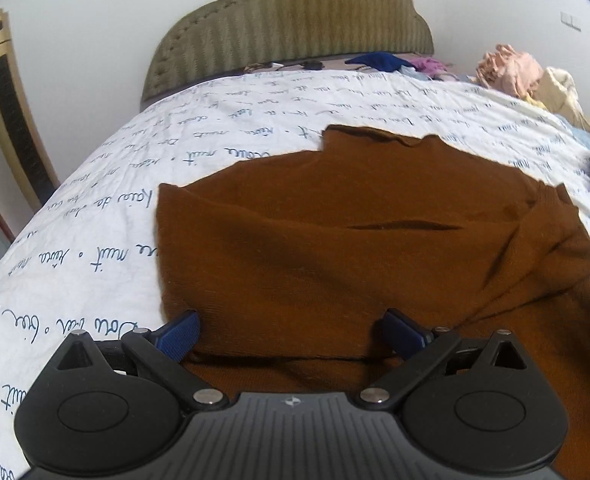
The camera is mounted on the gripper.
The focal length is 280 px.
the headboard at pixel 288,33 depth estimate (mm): 1016
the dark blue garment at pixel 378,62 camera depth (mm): 955
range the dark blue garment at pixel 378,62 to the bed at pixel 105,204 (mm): 1126
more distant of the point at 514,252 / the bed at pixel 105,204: bed at pixel 105,204
